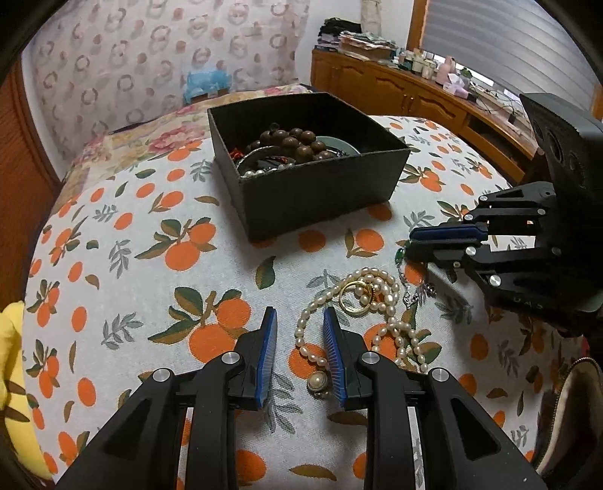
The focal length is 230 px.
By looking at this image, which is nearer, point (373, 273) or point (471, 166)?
point (373, 273)

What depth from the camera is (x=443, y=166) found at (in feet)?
0.808

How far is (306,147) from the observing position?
0.159 m

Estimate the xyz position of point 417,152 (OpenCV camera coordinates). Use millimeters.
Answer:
(154, -138, 257)

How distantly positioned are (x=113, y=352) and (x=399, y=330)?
0.186 meters

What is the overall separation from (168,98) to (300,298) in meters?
2.035

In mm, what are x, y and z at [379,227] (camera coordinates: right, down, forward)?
(62, -23, 175)

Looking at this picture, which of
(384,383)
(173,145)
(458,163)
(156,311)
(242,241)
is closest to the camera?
(384,383)

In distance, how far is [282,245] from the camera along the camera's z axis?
0.159m

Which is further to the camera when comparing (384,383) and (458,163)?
(458,163)

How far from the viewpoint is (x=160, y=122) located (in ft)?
2.923

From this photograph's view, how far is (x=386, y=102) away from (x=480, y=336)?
1.619 meters

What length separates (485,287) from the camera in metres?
0.100

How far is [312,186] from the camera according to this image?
136 mm

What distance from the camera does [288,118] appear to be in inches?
8.20

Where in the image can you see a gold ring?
[354,298]

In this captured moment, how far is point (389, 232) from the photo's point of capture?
173mm

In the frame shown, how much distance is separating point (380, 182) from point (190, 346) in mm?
172
